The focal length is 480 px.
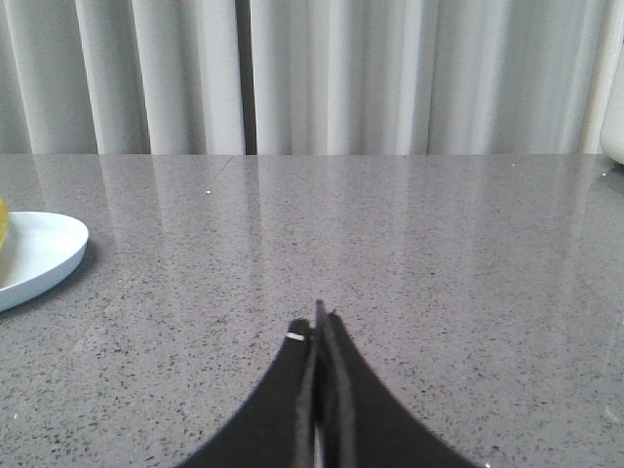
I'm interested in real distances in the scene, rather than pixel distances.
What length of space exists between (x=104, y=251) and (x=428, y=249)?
0.932 feet

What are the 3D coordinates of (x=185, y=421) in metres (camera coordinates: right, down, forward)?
(-0.060, 0.096, 0.234)

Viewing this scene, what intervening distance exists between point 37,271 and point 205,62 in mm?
463

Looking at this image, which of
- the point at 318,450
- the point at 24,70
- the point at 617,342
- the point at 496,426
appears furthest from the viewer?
the point at 24,70

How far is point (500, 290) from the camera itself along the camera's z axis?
0.352 meters

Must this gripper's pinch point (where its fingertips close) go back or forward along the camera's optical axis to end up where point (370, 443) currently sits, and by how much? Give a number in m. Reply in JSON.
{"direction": "back", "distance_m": 0.051}

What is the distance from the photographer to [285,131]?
2.539 feet

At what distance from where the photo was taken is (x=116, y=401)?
24.8 centimetres

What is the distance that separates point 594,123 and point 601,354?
0.577 m

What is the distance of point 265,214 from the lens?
1.671 feet

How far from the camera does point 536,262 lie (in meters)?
0.395

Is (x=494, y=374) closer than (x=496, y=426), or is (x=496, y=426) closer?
(x=496, y=426)

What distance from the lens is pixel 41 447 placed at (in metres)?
0.221

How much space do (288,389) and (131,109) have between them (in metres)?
0.790

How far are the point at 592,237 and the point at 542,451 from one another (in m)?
0.289

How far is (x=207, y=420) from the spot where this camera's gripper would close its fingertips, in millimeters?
144

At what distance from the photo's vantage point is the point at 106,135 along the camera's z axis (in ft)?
2.547

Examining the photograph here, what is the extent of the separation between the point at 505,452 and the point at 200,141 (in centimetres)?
69.2

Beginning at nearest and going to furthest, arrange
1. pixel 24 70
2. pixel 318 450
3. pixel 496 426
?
pixel 318 450, pixel 496 426, pixel 24 70

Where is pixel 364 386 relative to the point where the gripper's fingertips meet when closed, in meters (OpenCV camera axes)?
(0.006, -0.004, -0.035)

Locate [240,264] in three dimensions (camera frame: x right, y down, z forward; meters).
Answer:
(-0.057, 0.035, 0.396)

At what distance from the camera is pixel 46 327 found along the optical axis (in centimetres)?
31.3

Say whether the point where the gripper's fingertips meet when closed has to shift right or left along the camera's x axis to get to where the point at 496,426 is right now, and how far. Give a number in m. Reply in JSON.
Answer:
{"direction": "right", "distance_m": 0.086}

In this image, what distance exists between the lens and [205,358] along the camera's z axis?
11.02 inches

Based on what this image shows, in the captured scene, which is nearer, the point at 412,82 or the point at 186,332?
the point at 186,332

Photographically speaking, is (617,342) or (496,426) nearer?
(496,426)

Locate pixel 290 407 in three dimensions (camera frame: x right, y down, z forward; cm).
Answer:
(-0.3, 2.9, 7.6)
